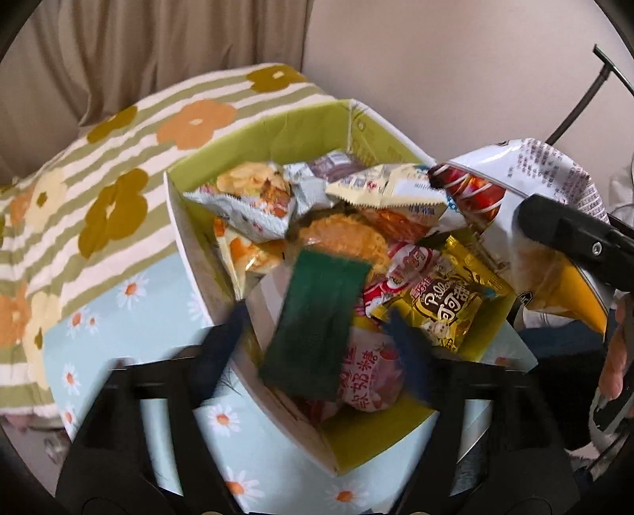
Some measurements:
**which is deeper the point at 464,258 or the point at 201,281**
The point at 464,258 lies farther out.

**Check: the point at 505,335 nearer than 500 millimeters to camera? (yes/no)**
Yes.

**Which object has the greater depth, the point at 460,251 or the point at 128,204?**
Looks like the point at 128,204.

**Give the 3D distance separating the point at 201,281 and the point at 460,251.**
Close to 225 millimeters.

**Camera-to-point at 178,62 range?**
It's roughly 674 millimeters from the lens.

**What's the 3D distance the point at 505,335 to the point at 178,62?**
Around 1272 millimeters, point to point.

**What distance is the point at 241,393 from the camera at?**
Its depth is about 216 millimeters.

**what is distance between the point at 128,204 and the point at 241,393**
Close to 567 millimeters.

